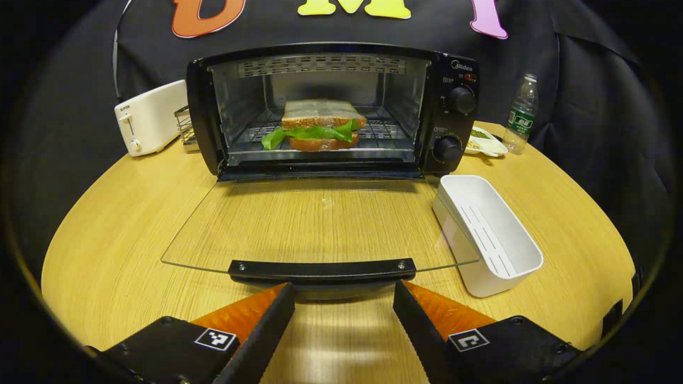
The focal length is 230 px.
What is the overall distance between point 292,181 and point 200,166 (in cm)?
19.4

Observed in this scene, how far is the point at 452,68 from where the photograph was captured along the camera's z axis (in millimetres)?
198

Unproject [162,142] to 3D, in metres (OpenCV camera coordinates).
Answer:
(-0.420, -0.131, 0.391)

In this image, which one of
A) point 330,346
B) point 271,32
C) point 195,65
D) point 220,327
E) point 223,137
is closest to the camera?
point 220,327

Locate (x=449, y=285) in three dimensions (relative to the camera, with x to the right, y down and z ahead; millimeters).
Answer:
(98, 97, 173)

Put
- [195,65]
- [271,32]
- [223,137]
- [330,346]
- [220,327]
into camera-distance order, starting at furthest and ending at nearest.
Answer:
[271,32]
[223,137]
[195,65]
[330,346]
[220,327]

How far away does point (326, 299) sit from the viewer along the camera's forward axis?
6.63 inches

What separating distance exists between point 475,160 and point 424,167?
6.40 inches

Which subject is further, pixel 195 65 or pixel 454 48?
pixel 454 48

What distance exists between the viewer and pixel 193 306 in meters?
0.147

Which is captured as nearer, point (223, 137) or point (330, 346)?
point (330, 346)

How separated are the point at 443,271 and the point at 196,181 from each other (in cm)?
36.9

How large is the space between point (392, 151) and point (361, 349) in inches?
10.05

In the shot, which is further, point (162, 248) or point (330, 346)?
point (162, 248)

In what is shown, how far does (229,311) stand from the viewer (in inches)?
3.80

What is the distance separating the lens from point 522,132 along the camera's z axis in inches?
14.17

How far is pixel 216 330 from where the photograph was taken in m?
0.075

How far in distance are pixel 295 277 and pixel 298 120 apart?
0.634 feet

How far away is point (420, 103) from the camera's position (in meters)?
0.246

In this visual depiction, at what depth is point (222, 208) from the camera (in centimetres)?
26.0

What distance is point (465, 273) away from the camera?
16.8 centimetres

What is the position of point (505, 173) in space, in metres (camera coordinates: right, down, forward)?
(0.302, -0.039, 0.334)

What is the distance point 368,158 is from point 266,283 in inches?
8.20
